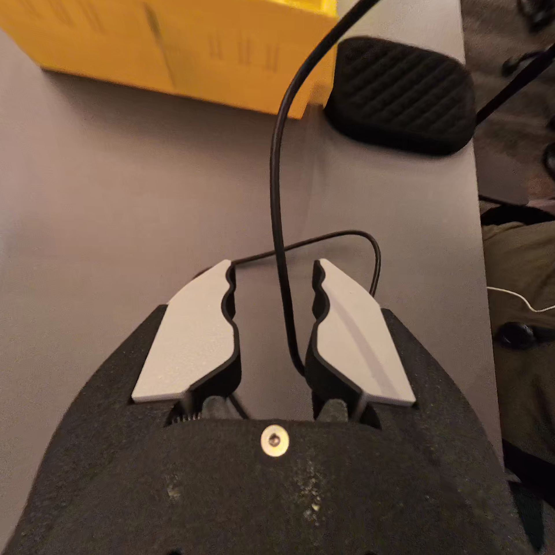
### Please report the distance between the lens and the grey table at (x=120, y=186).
about 8.8 in

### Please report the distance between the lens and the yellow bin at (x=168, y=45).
about 7.5 in

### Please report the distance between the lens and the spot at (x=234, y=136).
about 9.7 in

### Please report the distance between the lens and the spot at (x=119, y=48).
about 7.8 in

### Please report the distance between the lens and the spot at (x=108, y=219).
about 8.5 in

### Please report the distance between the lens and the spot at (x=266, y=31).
about 6.8 in

